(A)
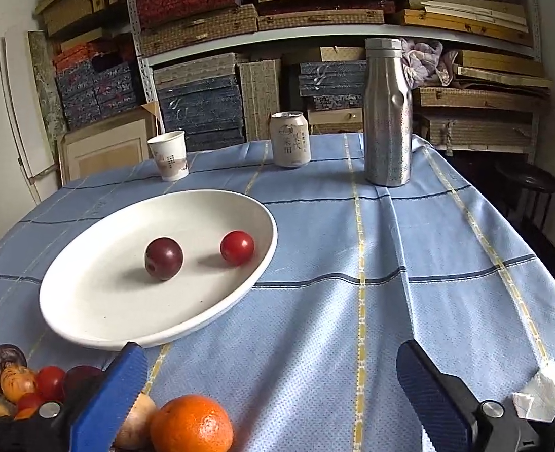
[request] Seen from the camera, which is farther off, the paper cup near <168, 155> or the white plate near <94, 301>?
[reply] The paper cup.
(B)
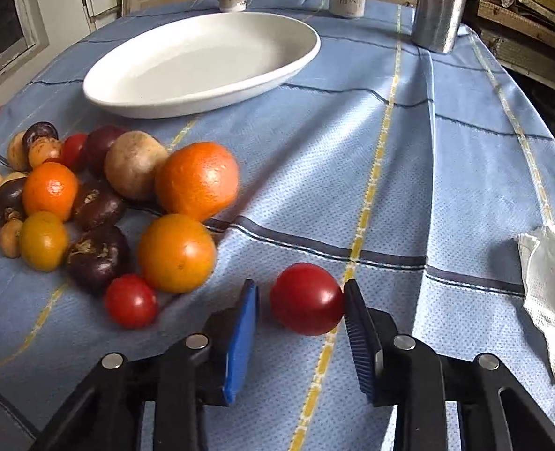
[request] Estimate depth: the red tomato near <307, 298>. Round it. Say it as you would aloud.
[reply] Four inches.
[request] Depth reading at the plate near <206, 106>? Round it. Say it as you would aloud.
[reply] Eight inches.
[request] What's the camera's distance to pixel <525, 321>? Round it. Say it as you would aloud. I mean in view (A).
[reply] Seven inches.
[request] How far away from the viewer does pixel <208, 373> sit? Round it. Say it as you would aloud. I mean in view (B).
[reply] Three inches.
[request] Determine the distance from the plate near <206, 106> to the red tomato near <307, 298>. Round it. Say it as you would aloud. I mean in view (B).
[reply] Six inches.
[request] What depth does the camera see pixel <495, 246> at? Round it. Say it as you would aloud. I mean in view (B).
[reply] Six inches.
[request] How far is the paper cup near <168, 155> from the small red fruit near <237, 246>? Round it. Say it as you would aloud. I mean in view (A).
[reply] Thirteen inches.
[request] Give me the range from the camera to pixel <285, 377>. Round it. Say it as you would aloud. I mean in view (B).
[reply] Four inches.
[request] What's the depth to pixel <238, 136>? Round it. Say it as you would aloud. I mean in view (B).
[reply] Eight inches.
